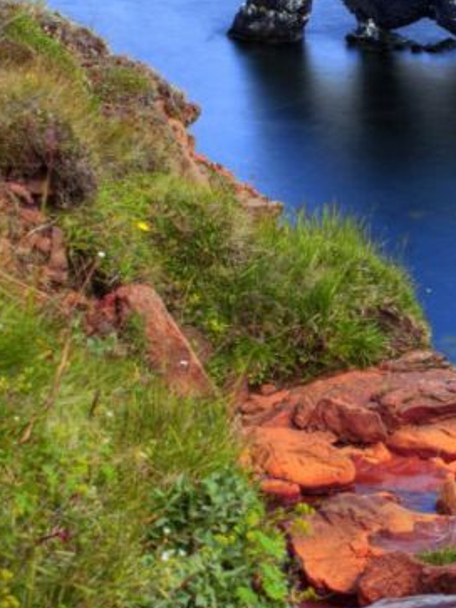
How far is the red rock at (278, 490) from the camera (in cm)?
1046.9
